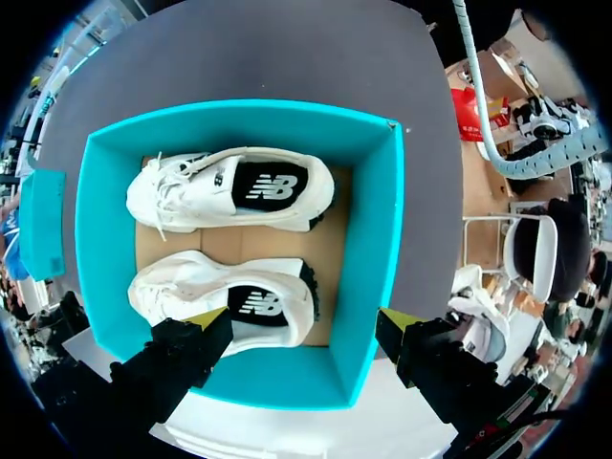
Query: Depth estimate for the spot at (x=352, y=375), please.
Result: The z-distance from the camera to the spot at (x=352, y=375) is 6.9 inches.
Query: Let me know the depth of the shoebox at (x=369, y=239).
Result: From the lens, the shoebox at (x=369, y=239) is about 7.7 inches away.
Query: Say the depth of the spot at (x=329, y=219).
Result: The spot at (x=329, y=219) sits 11.0 inches from the camera.
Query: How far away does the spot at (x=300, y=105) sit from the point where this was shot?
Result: The distance from the camera to the spot at (x=300, y=105) is 5.4 inches.
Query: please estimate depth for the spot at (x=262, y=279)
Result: From where the picture was taken, the spot at (x=262, y=279) is about 7.6 inches away.
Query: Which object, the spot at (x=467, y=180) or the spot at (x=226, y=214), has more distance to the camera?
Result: Measured from the camera, the farther of the spot at (x=467, y=180) and the spot at (x=226, y=214) is the spot at (x=467, y=180).
